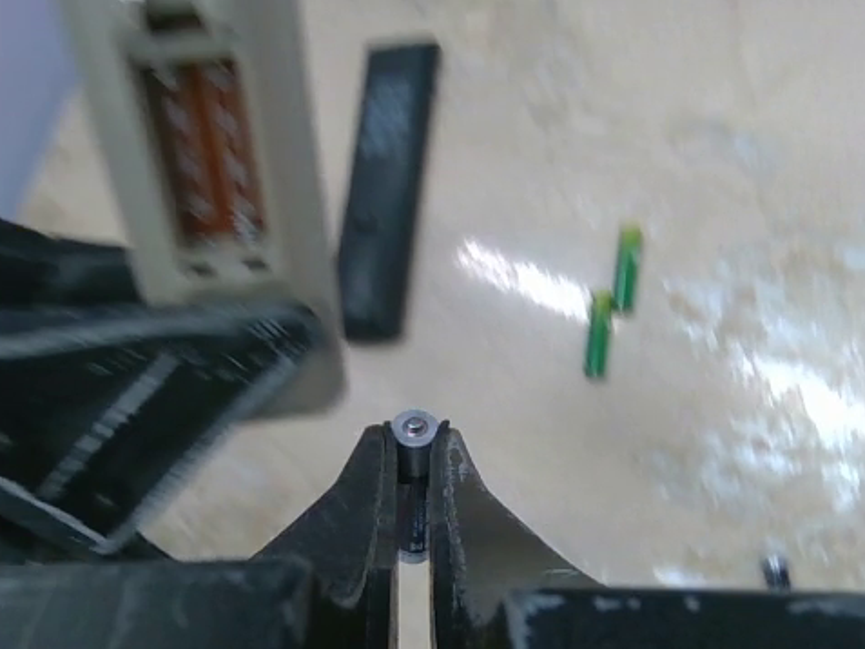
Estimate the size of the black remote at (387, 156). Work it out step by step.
Actual span: about 17.6 cm
Edge pixels: (363, 339), (403, 47)
Apparent span = sqrt((403 - 363)^2 + (339 - 47)^2) = 295 px
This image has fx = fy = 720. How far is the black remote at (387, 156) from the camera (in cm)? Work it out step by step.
Depth = focal length * actual span / apparent span = 720 * 17.6 / 295 = 43.0 cm
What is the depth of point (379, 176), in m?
0.411
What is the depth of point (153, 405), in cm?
17.9
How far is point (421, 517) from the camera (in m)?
0.122
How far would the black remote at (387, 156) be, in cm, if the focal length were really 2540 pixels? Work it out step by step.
Depth = focal length * actual span / apparent span = 2540 * 17.6 / 295 = 151.5 cm
